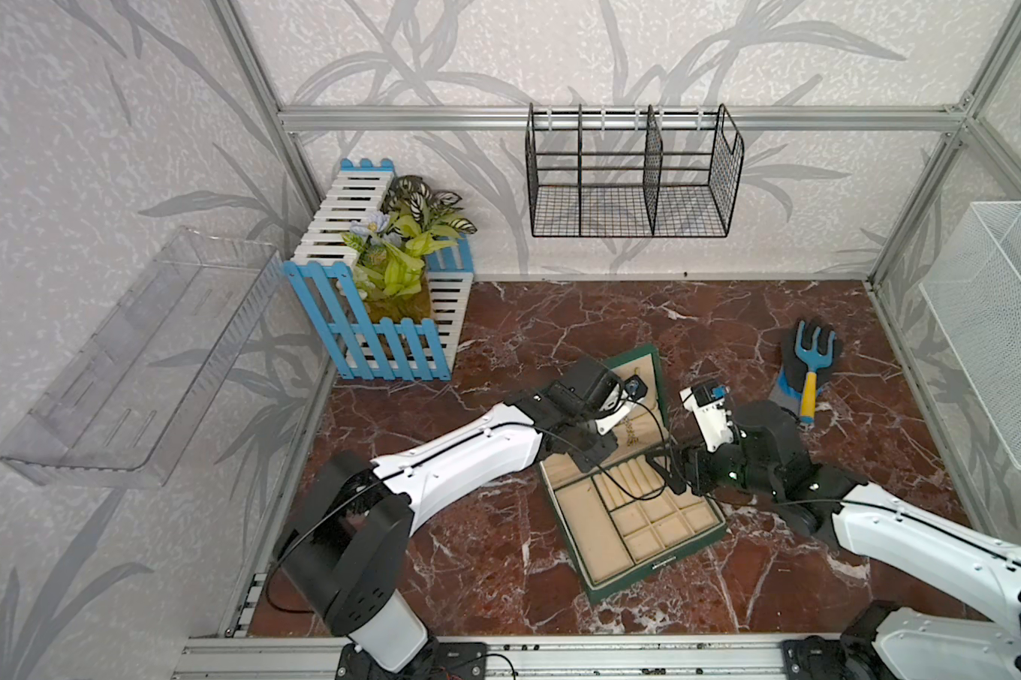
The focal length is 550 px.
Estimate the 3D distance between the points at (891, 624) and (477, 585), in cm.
55.2
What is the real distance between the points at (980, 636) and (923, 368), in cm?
70.0
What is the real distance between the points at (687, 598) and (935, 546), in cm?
40.7
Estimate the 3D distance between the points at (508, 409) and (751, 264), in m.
0.827
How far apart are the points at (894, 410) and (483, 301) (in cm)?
84.1
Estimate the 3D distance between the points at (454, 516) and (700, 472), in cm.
41.8
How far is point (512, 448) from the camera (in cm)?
57.3
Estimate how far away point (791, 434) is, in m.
0.639
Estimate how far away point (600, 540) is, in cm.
82.6
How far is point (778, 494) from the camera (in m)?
0.643
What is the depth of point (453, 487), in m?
0.517
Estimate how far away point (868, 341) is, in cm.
113.0
